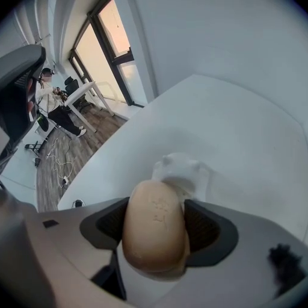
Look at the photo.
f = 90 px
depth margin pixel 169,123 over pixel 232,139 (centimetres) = 6.2
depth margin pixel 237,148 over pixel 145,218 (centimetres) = 7.8
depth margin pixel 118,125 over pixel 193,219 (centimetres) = 148.4
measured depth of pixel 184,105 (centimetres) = 24.2
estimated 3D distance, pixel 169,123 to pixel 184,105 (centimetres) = 8.6
